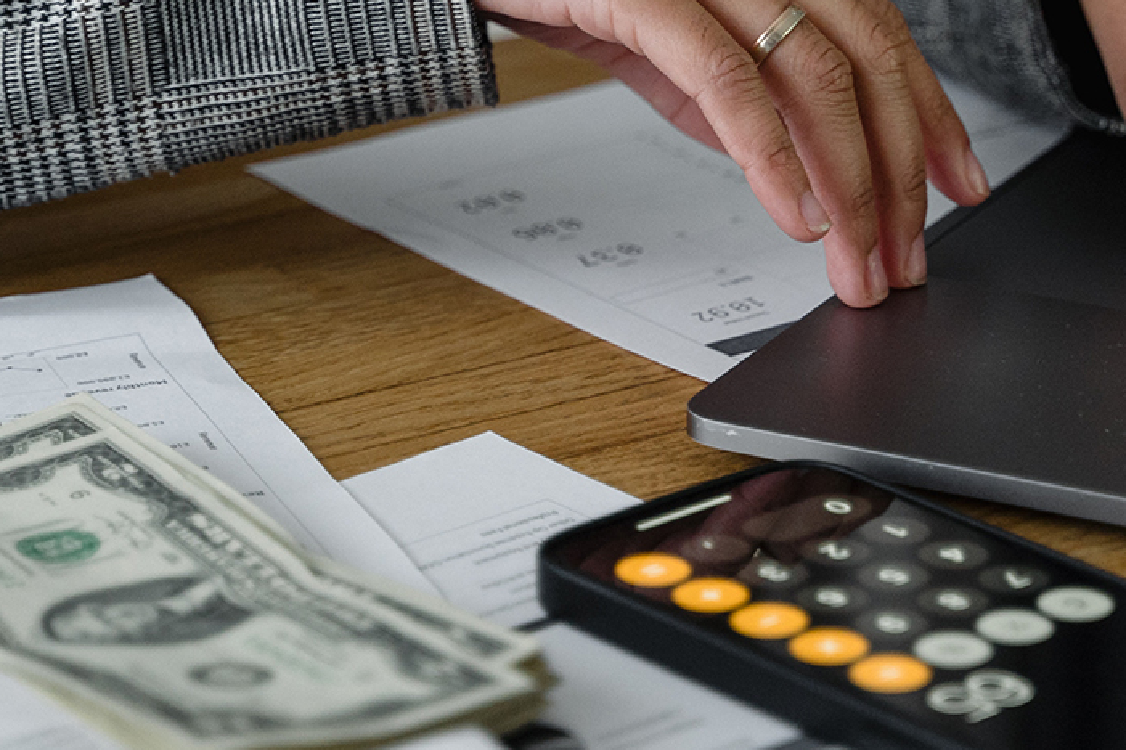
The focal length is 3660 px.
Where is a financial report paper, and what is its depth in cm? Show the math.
Pixel: (607, 217)
Edge pixels: (256, 174), (1046, 150)
Size in the image = √((1046 − 256)² + (174 − 150)²) = 790 px
True size ≈ 18.8 cm
Distance from the camera = focal length × true size / size in the image = 3660 × 18.8 / 790 = 87.1 cm
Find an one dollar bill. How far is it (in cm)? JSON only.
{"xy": [161, 599], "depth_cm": 64.7}
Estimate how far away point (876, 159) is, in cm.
79.5
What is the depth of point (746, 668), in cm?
63.3
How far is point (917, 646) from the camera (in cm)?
63.4
